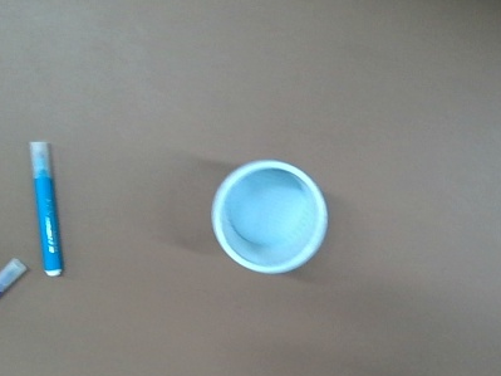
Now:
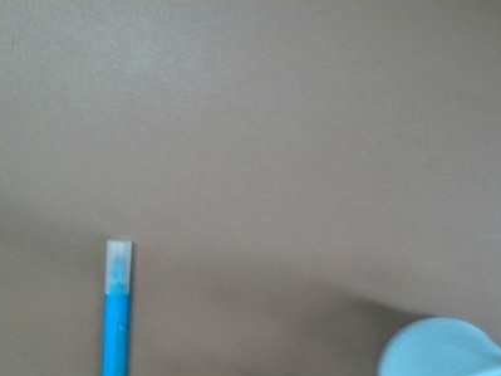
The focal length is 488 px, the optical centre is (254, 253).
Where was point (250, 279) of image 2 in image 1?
[130, 157]
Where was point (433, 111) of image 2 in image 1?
[231, 26]
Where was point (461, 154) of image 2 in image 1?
[254, 53]
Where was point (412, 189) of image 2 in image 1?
[226, 81]
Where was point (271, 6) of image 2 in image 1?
out of view
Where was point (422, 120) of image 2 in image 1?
[225, 33]
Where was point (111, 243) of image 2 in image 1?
[32, 143]
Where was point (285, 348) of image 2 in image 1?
[161, 202]
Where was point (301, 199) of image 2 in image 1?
[155, 97]
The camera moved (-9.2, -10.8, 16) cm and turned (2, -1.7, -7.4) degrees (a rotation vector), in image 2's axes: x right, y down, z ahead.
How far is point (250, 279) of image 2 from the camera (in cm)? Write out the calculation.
In image 1: (130, 157)
Lens distortion: small
Without the rotation = (130, 157) rotated by (-2, 1.7, 7.4) degrees = (158, 161)
Parallax in y = 161 − 279 = -118 px
Pixels from centre = 161 − 253 = -92 px
Depth = (focal length × move down − pixels from centre × move ahead) / parallax = (488 × (-10.8) − (-92) × 16) / (-118) = (-5270.4 − (-1472)) / (-118) = -3798.4 / (-118) = 32.2 cm
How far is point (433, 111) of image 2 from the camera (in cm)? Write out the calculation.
In image 1: (231, 26)
Lens distortion: small
Without the rotation = (231, 26) rotated by (-2, 1.7, 7.4) degrees = (274, 46)
Parallax in x = 274 − 433 = -159 px
Pixels from centre = 274 − 254 = 20 px
Depth = (focal length × move right − pixels from centre × move ahead) / parallax = (488 × (-9.2) − 20 × 16) / (-159) = (-4489.6 − 320) / (-159) = -4809.6 / (-159) = 30.2 cm
